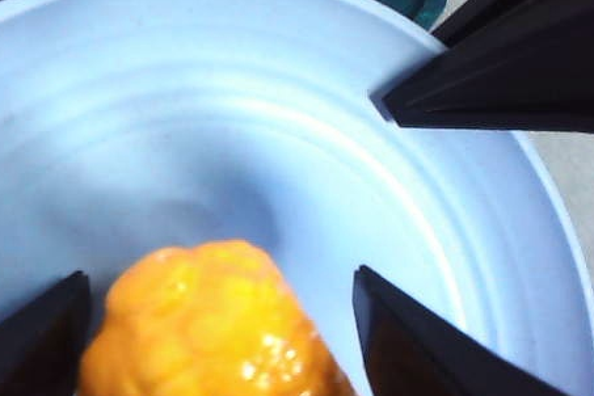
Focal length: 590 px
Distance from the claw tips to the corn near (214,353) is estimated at 3 cm.
